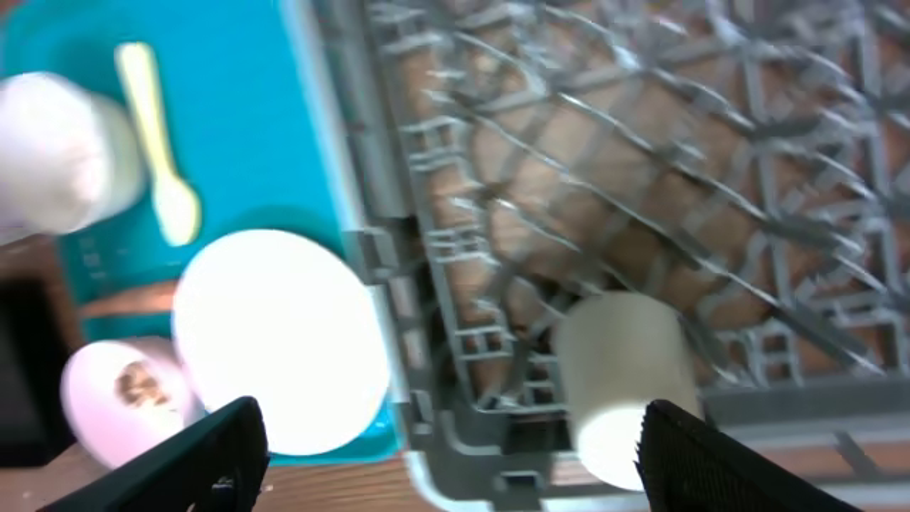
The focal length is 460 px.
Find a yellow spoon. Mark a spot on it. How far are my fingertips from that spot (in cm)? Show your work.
Where the fingertips would meet: pixel (449, 423), depth ≈ 9.5 cm
Yellow spoon: pixel (175, 199), depth ≈ 36.8 cm
Forward = object depth - fingertip depth = 36.8 - 9.5 = 27.3 cm
Right of the fingertips ≈ -22.1 cm
Down from the fingertips ≈ -7.9 cm
Total distance = √(forward² + right² + down²) = √(27.3² + (-22.1)² + (-7.9)²) = 36.0 cm
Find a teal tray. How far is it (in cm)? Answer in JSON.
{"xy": [245, 114], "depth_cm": 35.0}
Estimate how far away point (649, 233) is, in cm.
29.1
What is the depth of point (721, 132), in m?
0.268
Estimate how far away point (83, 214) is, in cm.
37.3
